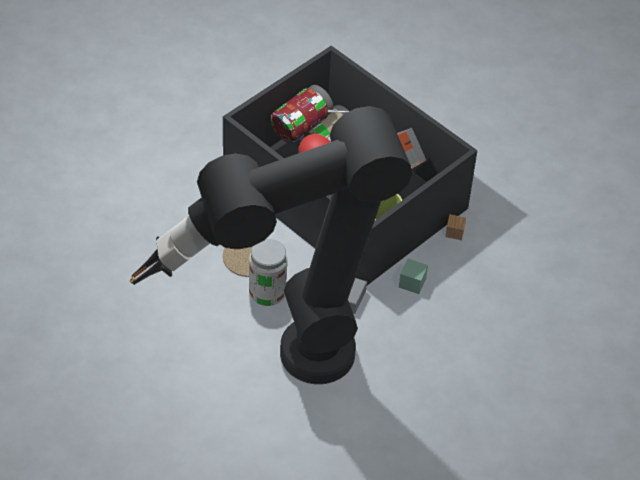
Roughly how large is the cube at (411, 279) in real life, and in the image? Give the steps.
Real size ≈ 5.8 cm
Opposite edges: (408, 290), (417, 262)
Apparent size = √((417 - 408)² + (290 - 262)²) = 29 px
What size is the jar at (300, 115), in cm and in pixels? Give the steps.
Real size ≈ 12.8 cm
Opposite edges: (276, 133), (327, 95)
Apparent size = √((327 - 276)² + (133 - 95)²) = 64 px
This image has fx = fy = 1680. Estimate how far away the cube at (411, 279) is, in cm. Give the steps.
Distance = focal length · real size / apparent size = 1680 · 5.8 / 29 = 336.0 cm
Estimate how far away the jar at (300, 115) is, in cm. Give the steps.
Distance = focal length · real size / apparent size = 1680 · 12.8 / 64 = 336.0 cm
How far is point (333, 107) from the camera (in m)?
3.451
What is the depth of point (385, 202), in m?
3.292
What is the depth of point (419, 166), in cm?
340.6
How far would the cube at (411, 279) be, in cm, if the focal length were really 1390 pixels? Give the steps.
Distance = focal length · real size / apparent size = 1390 · 5.8 / 29 = 278.0 cm
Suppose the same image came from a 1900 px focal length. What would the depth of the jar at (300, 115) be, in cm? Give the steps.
Distance = focal length · real size / apparent size = 1900 · 12.8 / 64 = 380.0 cm
